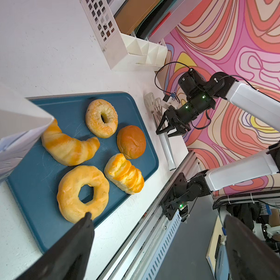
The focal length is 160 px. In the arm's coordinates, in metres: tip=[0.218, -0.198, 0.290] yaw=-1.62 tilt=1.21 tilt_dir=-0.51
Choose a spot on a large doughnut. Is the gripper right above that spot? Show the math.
Large doughnut: pixel (82, 191)
Going straight down, the gripper lands at: (23, 232)
Error right in the image ≈ 0.076 m
Error up in the image ≈ 0.071 m
Image right, in the arm's axes = (cos(yaw), sin(yaw)) = (cos(-1.62), sin(-1.62)) = (-0.049, -0.999)
Image up, in the arm's axes = (-sin(yaw), cos(yaw)) = (0.999, -0.049)
Move = error right × image right + error up × image up = 0.076 × (-0.049, -0.999) + 0.071 × (0.999, -0.049) = (0.067, -0.079) m
Goal = tip + move = (0.218, -0.198) + (0.067, -0.079) = (0.285, -0.277) m
Distance to move = √(0.067² + (-0.079)²) = 0.104 m
Lined up (within 0.02 m)? 0.104 ≥ 0.02, so no
